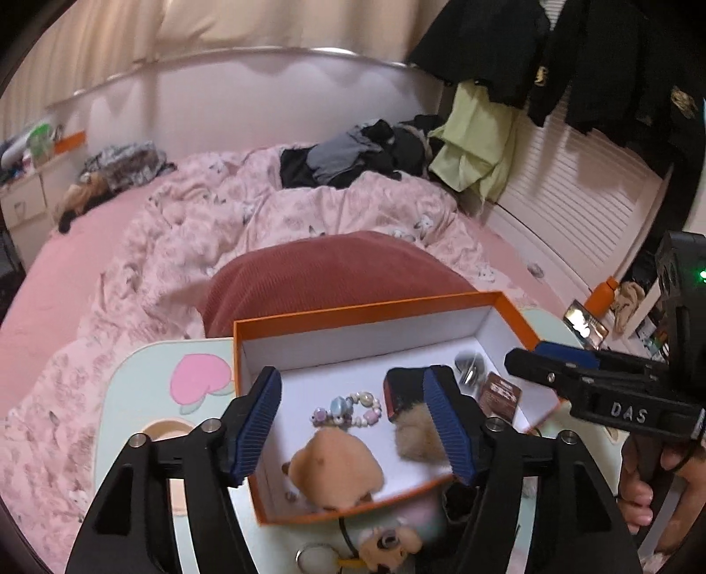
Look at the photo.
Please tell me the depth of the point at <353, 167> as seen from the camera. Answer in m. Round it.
~0.88 m.
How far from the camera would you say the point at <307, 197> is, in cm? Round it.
~60 cm.
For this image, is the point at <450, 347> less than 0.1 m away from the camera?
No.
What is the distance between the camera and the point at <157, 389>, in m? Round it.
~0.18 m.
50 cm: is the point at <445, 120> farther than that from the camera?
Yes.
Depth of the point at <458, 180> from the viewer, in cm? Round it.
~96 cm.
